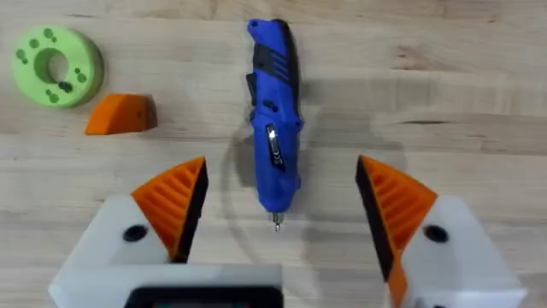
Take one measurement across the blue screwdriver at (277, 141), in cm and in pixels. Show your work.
Physical size ≈ 19.8 cm
Endpoints: (268, 20), (283, 212)
Size in pixels = sqrt((283 - 268)^2 + (212 - 20)^2) = 193 px
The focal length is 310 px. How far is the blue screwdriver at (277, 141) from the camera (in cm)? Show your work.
Depth = focal length * physical size / size in pixels = 310 * 19.8 / 193 = 31.8 cm
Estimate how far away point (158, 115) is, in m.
0.360
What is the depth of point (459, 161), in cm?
36.1
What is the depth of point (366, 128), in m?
0.358
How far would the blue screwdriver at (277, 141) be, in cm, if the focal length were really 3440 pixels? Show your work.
Depth = focal length * physical size / size in pixels = 3440 * 19.8 / 193 = 352.9 cm
